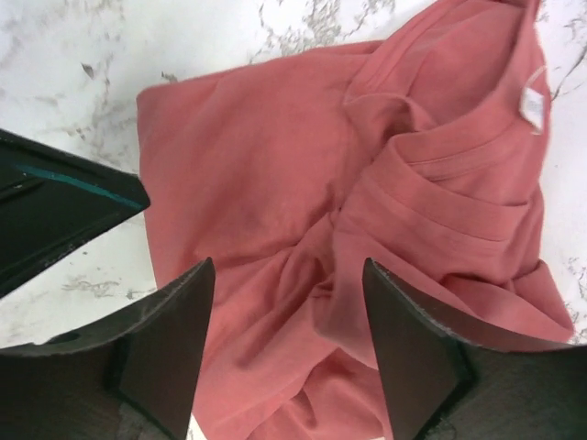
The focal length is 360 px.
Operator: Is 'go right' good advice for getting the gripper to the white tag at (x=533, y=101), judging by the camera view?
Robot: yes
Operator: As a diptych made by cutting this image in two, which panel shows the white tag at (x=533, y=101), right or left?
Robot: right
